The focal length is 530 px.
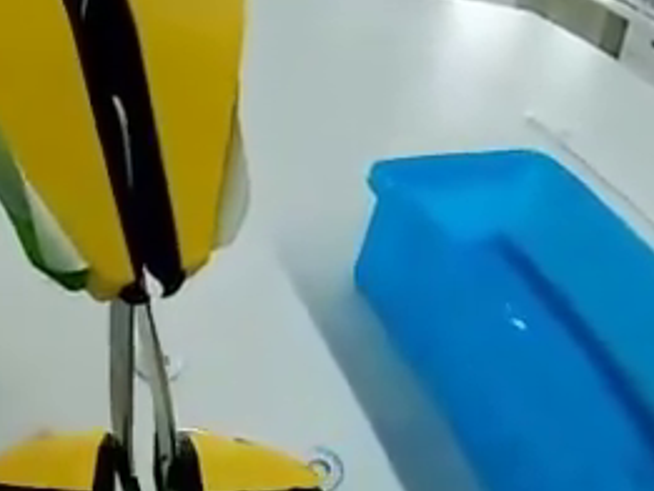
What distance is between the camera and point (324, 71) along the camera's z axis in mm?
425

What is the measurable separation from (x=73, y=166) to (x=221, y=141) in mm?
19

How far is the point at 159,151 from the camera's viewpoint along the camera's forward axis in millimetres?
60

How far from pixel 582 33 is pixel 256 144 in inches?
130.79

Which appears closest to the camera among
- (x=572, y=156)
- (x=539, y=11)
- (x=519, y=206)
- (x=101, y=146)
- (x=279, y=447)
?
(x=101, y=146)

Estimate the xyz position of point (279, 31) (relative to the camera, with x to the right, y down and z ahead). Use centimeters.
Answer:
(-3.9, -21.0, 49.3)

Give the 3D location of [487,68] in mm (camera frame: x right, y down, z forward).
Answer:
(189, -185, 553)

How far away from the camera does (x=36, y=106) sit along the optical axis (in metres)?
0.052

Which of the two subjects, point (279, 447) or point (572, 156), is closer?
point (279, 447)

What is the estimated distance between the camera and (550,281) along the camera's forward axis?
10.34 inches

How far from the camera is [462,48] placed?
59.3 centimetres

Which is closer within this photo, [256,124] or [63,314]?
[63,314]

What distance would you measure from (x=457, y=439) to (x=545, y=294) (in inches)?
4.23

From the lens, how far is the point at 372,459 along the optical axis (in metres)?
0.168

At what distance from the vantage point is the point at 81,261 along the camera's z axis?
0.177ft

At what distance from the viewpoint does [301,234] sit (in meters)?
0.250

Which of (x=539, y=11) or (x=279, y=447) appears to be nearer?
(x=279, y=447)

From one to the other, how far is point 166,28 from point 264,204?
0.197 m

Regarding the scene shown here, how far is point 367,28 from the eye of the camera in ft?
1.850

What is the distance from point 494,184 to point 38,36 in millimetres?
233

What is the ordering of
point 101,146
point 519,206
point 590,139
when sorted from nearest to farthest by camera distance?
1. point 101,146
2. point 519,206
3. point 590,139

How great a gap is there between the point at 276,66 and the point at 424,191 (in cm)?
23.5

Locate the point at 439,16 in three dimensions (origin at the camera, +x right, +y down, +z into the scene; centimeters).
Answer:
(18.5, -32.4, 72.3)
